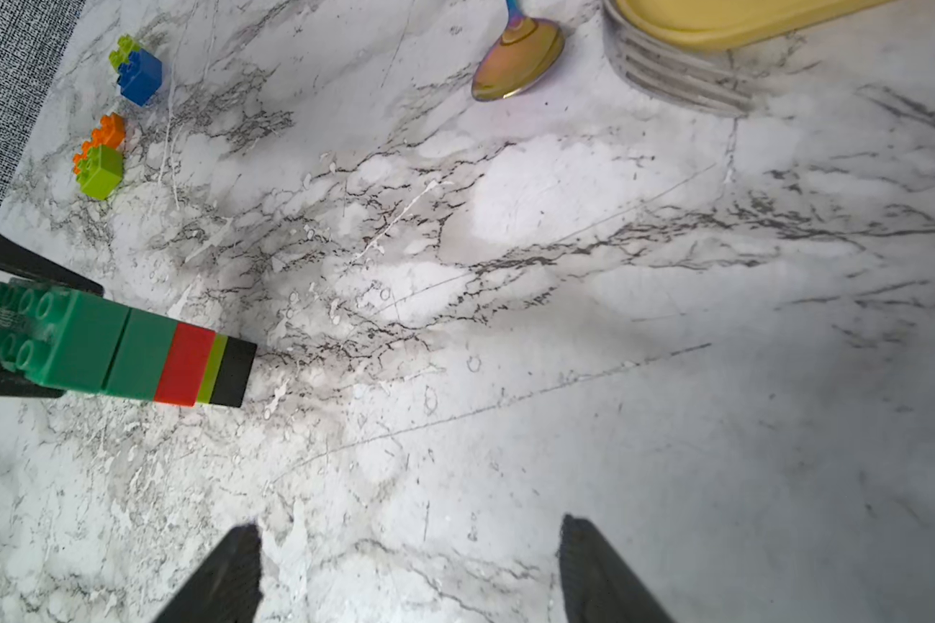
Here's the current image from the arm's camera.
Exercise: find the lateral displacement from the fingertips to the green toy block at [150, 352]. Roughly is fine. Reply in plain English.
From here, 11 centimeters to the left.
how far do I still have to push forward to be even with the green toy block at [150, 352]
Roughly is fine. Reply in plain English.
10 centimeters or so.
